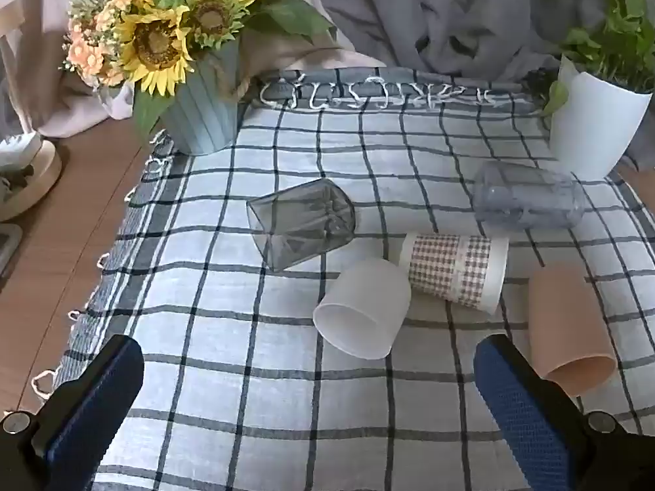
Centring the white potted plant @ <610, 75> horizontally in the photo means moving it to the left.
To reach the horizontal middle of the picture, the white pot @ <595, 125> must slide left.
Left/right direction to push the white pot @ <595, 125> to the frosted white cup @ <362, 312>: left.
Since the frosted white cup won't move, the pale blue flowerpot must go to the right in the image to meet it.
The move from the checked cloth @ <260, 442> to the frosted white cup @ <362, 312> in camera left/right, up/down and forward/back is 76 millimetres to the right, 105 millimetres up and 8 millimetres forward.
the checked cloth @ <260, 442> is the destination; in depth from the camera, the pale blue flowerpot goes closer
Sliding the pale blue flowerpot over to the checked cloth @ <260, 442> would move it in the image in this vertical direction: down.
The answer for where the checked cloth @ <260, 442> is vertically in the image relative to the white potted plant is down.
